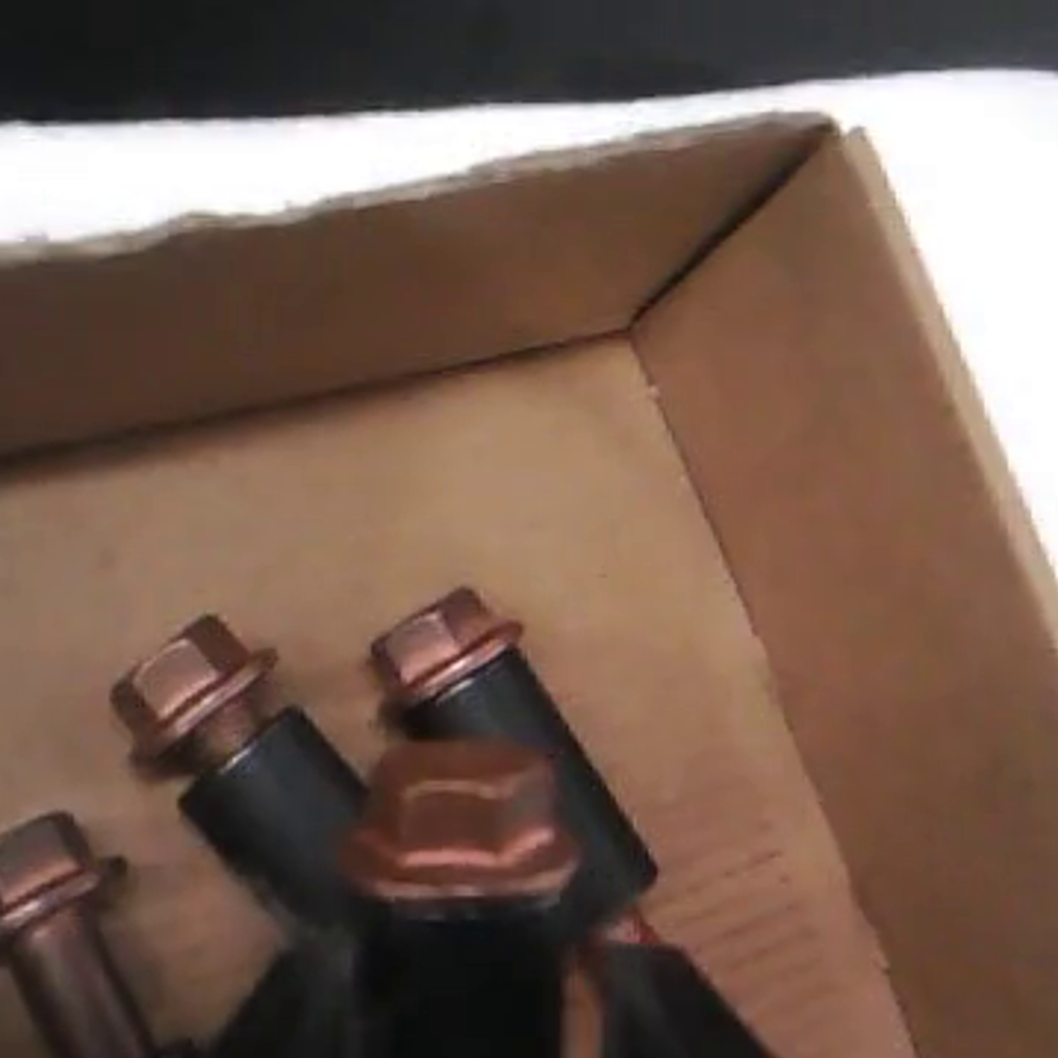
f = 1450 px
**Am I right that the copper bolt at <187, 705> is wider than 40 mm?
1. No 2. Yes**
1.

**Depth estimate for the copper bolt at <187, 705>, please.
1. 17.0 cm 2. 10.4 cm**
1.

